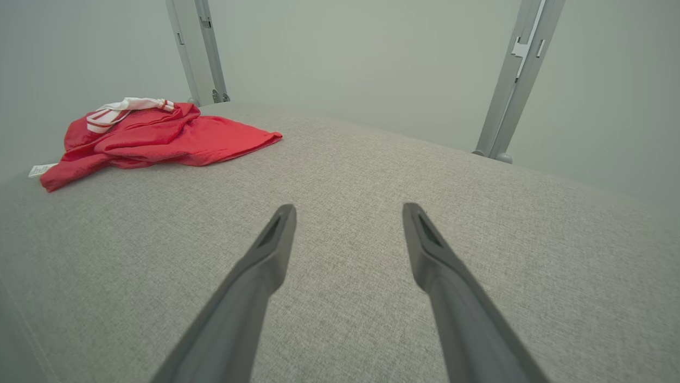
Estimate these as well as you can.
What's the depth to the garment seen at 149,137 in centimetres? 36.5
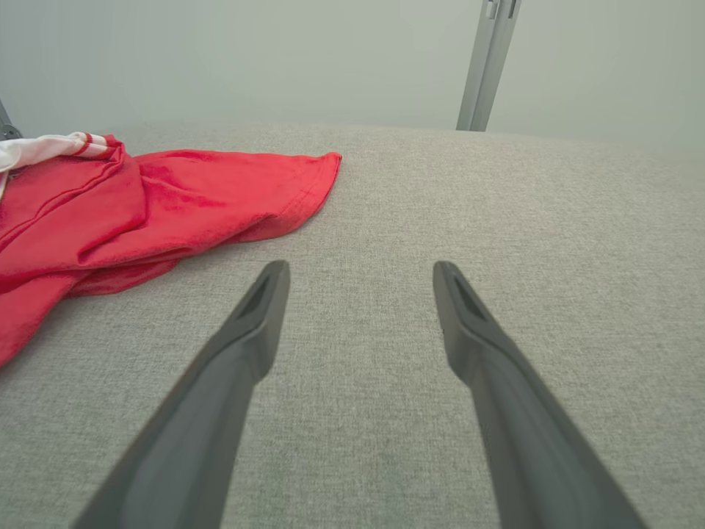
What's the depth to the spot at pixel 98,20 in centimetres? 56.3
